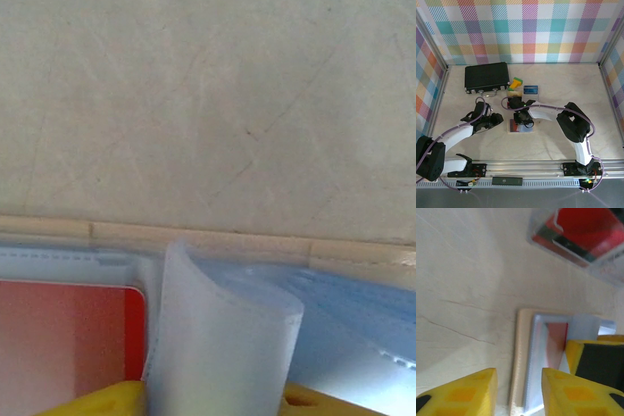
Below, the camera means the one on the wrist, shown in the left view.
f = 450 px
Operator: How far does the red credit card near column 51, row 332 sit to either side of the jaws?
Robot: About 3.1 cm to the left.
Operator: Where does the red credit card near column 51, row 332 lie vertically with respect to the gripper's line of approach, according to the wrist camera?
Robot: Shift 1.3 cm up to line up.
